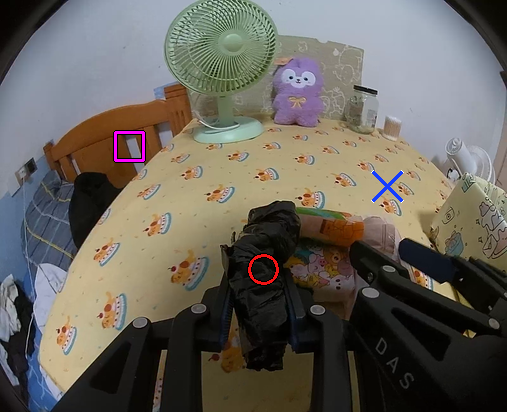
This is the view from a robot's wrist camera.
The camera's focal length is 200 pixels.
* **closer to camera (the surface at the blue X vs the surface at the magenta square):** The surface at the blue X
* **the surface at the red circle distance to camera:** 3.8 inches
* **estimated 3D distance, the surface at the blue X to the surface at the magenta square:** 33.1 inches
